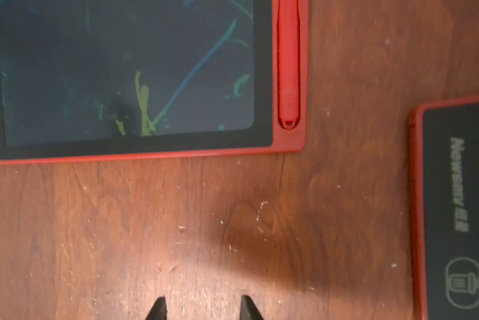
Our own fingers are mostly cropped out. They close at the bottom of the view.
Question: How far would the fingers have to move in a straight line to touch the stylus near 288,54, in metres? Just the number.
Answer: 0.116

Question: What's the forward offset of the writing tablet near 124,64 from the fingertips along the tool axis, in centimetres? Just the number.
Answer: 8.2

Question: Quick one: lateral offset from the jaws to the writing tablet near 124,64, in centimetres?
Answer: left 4.9

